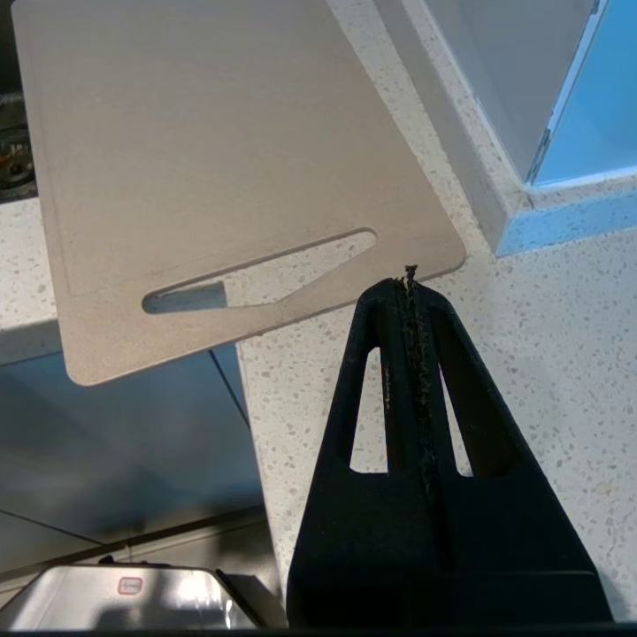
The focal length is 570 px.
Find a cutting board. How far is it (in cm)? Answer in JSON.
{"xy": [226, 157], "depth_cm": 39.8}
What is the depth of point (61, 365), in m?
0.422
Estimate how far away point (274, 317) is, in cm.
34.1
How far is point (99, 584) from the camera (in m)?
0.857
